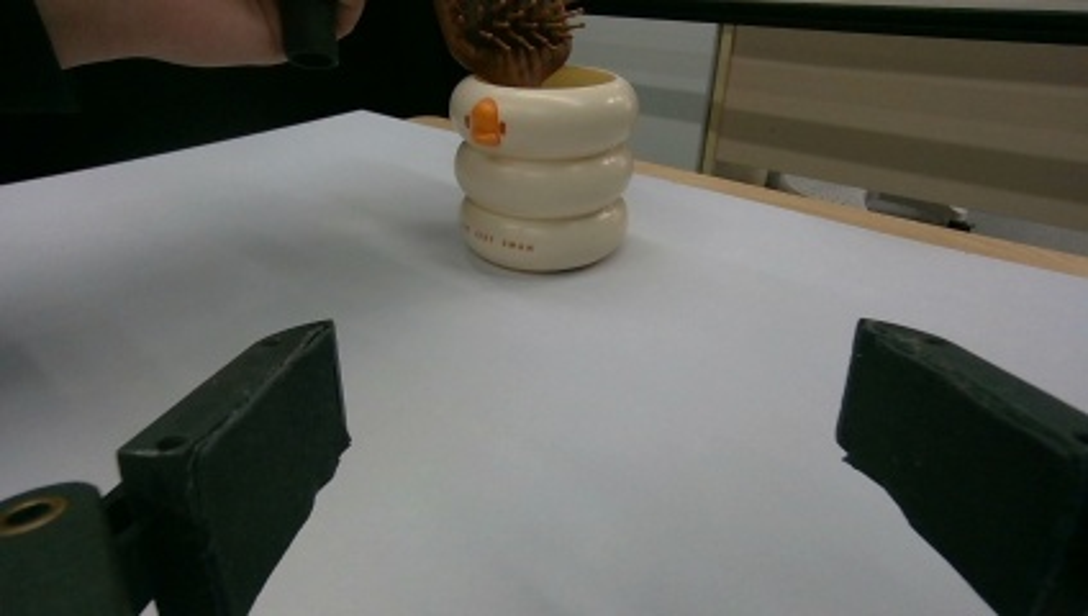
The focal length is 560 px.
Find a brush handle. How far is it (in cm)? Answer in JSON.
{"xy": [306, 44], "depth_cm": 27.4}
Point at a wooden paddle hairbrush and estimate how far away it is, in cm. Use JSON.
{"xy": [509, 34], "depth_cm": 29.7}
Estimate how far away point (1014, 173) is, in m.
1.12
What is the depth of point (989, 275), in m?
0.32
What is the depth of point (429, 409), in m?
0.22
